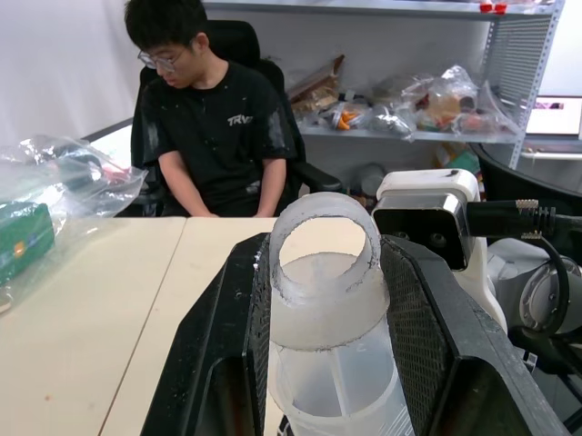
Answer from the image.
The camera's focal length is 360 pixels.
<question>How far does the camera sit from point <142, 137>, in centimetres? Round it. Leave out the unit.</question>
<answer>110</answer>
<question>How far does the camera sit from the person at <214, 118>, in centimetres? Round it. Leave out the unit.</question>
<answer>101</answer>
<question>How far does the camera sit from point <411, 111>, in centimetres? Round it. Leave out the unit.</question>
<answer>140</answer>
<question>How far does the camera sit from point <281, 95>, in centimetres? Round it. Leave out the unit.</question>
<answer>116</answer>
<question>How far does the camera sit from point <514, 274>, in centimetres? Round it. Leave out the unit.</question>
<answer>24</answer>
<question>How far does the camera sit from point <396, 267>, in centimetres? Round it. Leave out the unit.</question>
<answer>9</answer>
